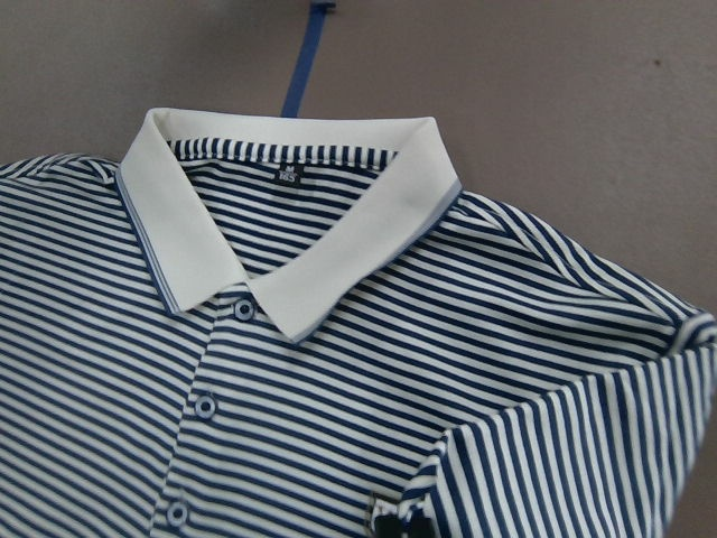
1. How far do you reckon point (289, 333) is from point (165, 444)? Answer in millimeters. Just the number.
81
2. How far does the camera sit from point (307, 501)? Answer in millimeters. Just the number.
231
3. Would you say point (520, 362) sits under 110 millimeters away from the camera?
nope
4. Is point (674, 294) at less than 140 millimeters from the camera?
nope
